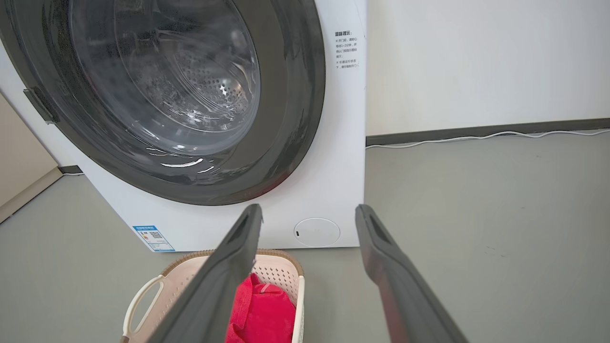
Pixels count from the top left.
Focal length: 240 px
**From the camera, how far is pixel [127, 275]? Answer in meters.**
0.637 m.

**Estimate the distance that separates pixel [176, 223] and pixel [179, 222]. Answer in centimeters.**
1.3 cm.

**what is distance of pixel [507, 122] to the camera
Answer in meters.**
0.849 m.

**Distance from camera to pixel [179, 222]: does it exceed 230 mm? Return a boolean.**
True

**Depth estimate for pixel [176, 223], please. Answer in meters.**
0.573 m.

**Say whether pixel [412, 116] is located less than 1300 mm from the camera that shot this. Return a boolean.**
True

